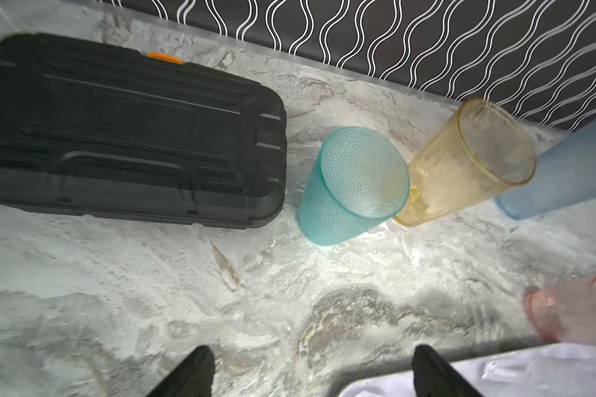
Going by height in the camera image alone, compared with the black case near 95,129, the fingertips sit lower.
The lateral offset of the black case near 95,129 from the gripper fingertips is 173 millimeters to the left.
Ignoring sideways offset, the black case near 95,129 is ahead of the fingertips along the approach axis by 146 millimeters.
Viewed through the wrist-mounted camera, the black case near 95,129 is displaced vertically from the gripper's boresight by 54 millimeters up.
